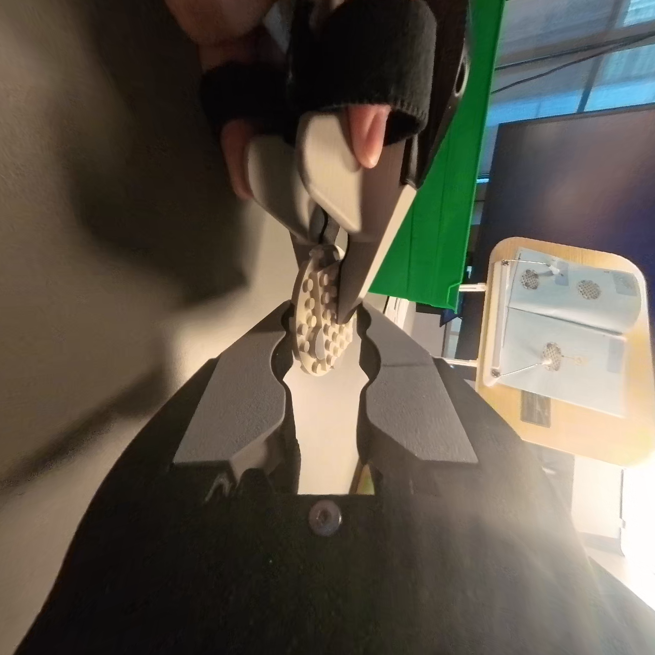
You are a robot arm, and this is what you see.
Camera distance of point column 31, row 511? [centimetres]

7.7

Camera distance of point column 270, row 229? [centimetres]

15.6

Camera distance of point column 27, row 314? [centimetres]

7.1

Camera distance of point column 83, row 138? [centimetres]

7.7

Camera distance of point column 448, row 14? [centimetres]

8.9

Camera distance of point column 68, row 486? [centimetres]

8.5

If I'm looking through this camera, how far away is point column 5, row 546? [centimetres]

7.3

